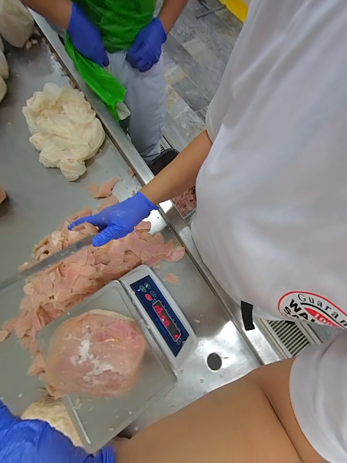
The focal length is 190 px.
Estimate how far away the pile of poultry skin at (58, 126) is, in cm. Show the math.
Endpoints: (35, 92), (80, 177)
Actual size ≈ 29.8 cm
Size in pixels = sqrt((80 - 35)^2 + (177 - 92)^2) = 96 px
Depth = focal length * actual size / size in pixels = 190 * 29.8 / 96 = 59.0 cm
